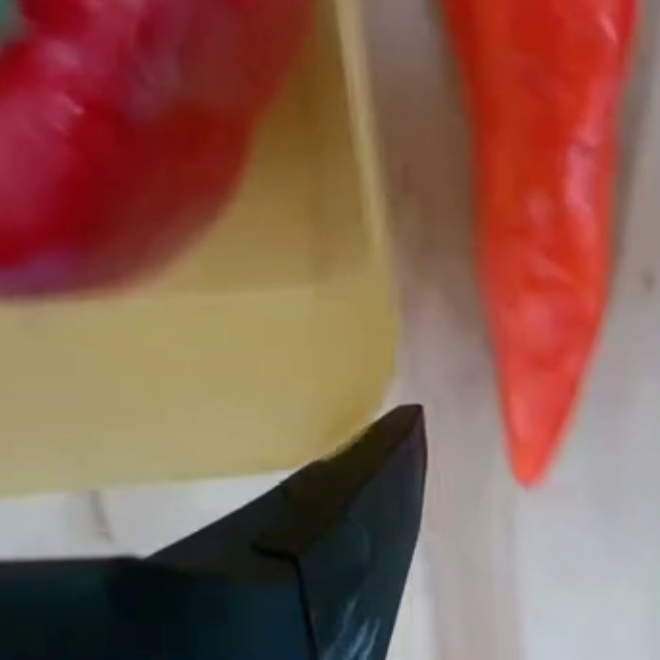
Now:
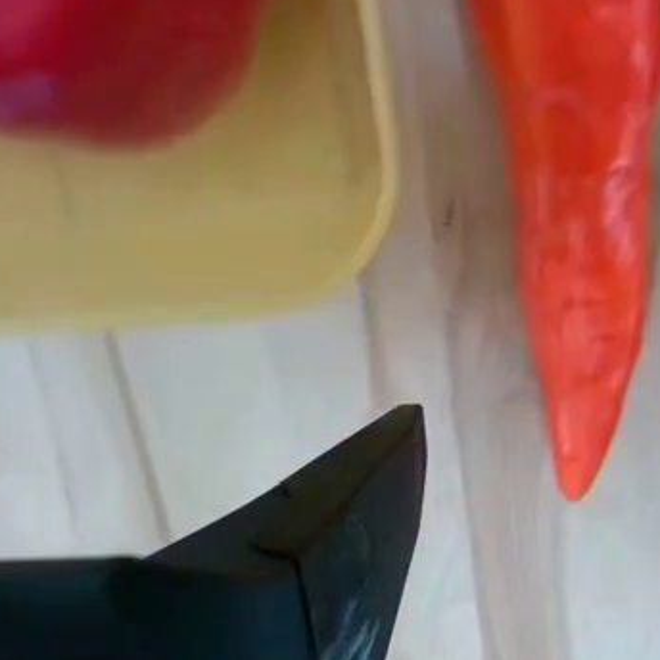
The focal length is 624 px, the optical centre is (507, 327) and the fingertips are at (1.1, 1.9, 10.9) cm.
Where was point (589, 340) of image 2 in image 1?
[548, 322]
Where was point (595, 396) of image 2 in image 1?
[552, 380]
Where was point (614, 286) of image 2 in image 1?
[575, 269]
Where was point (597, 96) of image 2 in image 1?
[563, 65]
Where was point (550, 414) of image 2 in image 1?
[505, 397]
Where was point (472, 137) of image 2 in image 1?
[435, 106]
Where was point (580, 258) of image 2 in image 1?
[541, 237]
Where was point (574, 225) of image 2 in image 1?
[536, 202]
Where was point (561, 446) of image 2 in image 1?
[515, 428]
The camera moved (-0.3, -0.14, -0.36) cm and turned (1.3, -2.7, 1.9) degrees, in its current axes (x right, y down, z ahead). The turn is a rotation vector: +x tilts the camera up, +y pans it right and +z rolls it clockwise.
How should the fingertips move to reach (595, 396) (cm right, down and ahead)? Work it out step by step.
Match in image 1: (552, 380)
Lens distortion: small
With the camera's turn undone = (552, 380) rotated by (-1.3, 2.7, -1.9) degrees = (584, 393)
Disparity in x = 584 - 595 = -11 px
Pixels from centre = 584 - 507 = 77 px
Depth = (focal length * move right - pixels from centre * move ahead) / disparity = (624 * (-0.3) - 77 * (-0.36)) / (-11) = (-187.2 - (-27.72)) / (-11) = -159.48 / (-11) = 14.5 cm
Right of the camera = (x - centre x) * depth / focal length = (595 - 507) * 14.5 / 624 = 2.0 cm
Down from the camera = (y - centre y) * depth / focal length = (396 - 327) * 14.5 / 624 = 1.6 cm
Offset = (right, down, depth) - fingertips = (2.0, 1.6, 14.5) - (1.1, 1.9, 10.9) = (0.9, -0.3, 3.6) cm
Is that point where the fingertips would close? no
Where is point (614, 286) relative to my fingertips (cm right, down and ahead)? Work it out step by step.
Match in image 1: (575, 269)
Lens distortion: small
With the camera's turn undone = (575, 269) rotated by (-1.3, 2.7, -1.9) degrees = (603, 280)
Disparity in x = 603 - 614 = -11 px
Pixels from centre = 603 - 507 = 96 px
Depth = (focal length * move right - pixels from centre * move ahead) / disparity = (624 * (-0.3) - 96 * (-0.36)) / (-11) = (-187.2 - (-34.56)) / (-11) = -152.64 / (-11) = 13.9 cm
Right of the camera = (x - centre x) * depth / focal length = (614 - 507) * 13.9 / 624 = 2.4 cm
Down from the camera = (y - centre y) * depth / focal length = (286 - 327) * 13.9 / 624 = -0.9 cm
Offset = (right, down, depth) - fingertips = (2.4, -0.9, 13.9) - (1.1, 1.9, 10.9) = (1.3, -2.8, 3.0) cm
Is that point where the fingertips would close? no
